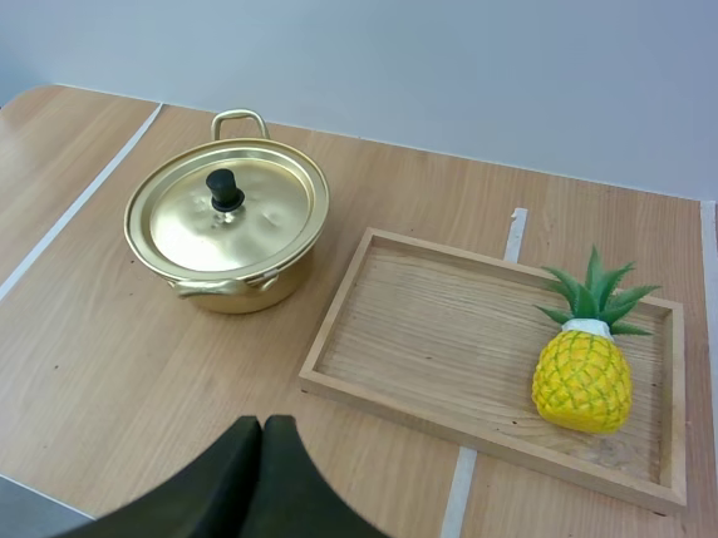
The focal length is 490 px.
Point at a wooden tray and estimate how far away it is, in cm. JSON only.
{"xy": [432, 337], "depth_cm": 38.9}
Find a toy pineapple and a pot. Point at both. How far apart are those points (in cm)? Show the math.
Toy pineapple: at (583, 379), depth: about 30.2 cm
Pot: at (225, 220), depth: about 38.7 cm
Gap across the image: about 26.6 cm
Depth gap = 38.7 - 30.2 = 8.5 cm
Distance = sqrt(gap across the image^2 + depth gap^2) = sqrt(26.6^2 + 8.5^2) = 27.9 cm
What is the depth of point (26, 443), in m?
0.373
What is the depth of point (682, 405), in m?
0.326
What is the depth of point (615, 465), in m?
0.324
